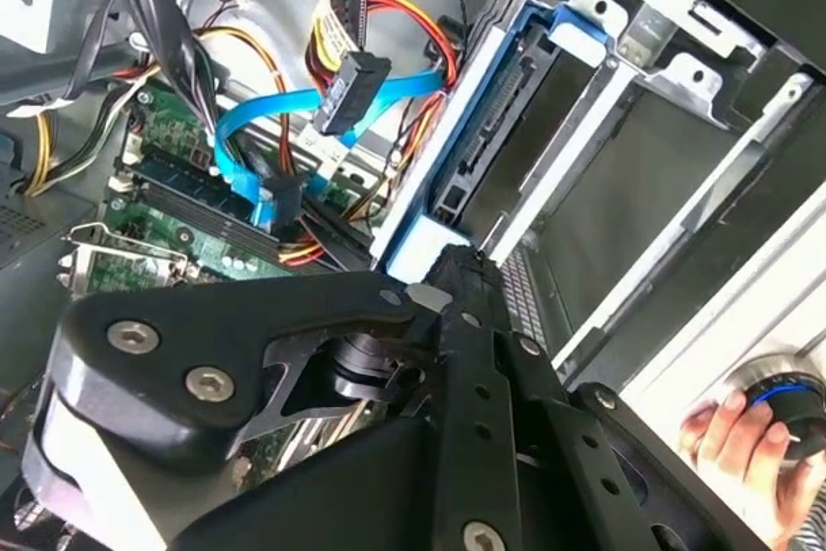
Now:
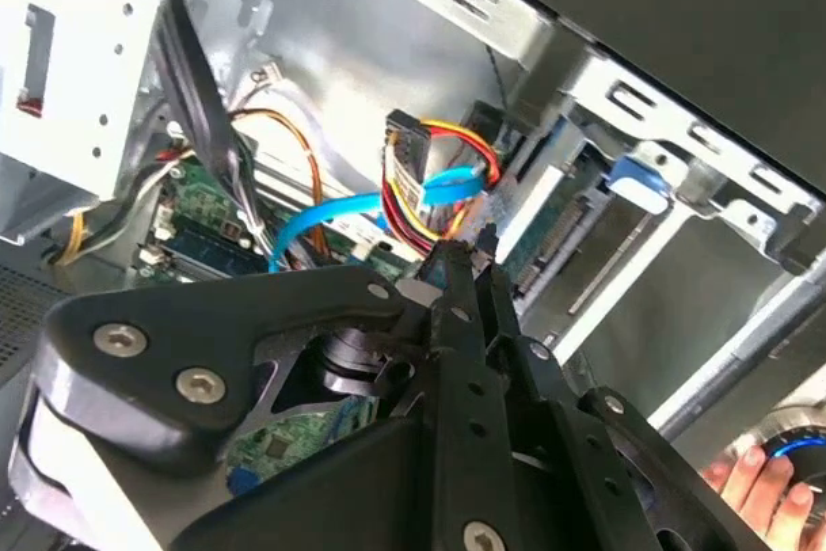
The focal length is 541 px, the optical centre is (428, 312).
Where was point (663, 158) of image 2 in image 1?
[603, 4]
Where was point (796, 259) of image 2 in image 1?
[741, 111]
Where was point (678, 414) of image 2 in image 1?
[631, 297]
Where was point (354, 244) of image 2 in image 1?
[320, 163]
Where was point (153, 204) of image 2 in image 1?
[122, 131]
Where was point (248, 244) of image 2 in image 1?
[217, 172]
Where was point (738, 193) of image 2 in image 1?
[681, 44]
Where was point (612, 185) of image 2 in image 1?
[552, 36]
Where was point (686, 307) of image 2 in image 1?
[649, 211]
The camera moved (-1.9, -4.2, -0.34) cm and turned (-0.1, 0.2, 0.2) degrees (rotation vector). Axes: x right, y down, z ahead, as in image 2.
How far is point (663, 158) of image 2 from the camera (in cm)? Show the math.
Same point in image 1: (603, 4)
Lens distortion: small
With the camera's turn undone = (603, 4) rotated by (0.1, -0.2, -0.2) degrees = (600, 2)
Parallax in y = 2 - 158 = -156 px
Pixels from centre = 2 - 312 = -310 px
Depth = (focal length * move down - pixels from centre * move ahead) / parallax = (541 * (-4.2) - (-310) * (-0.34)) / (-156) = (-2272.2 - 105.4) / (-156) = -2377.6 / (-156) = 15.2 cm
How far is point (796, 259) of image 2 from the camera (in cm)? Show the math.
Same point in image 1: (741, 111)
Lens distortion: small
With the camera's turn undone = (741, 111) rotated by (0.1, -0.2, -0.2) degrees = (738, 109)
Parallax in y = 109 - 259 = -150 px
Pixels from centre = 109 - 312 = -203 px
Depth = (focal length * move down - pixels from centre * move ahead) / parallax = (541 * (-4.2) - (-203) * (-0.34)) / (-150) = (-2272.2 - 69.02) / (-150) = -2341.22 / (-150) = 15.6 cm
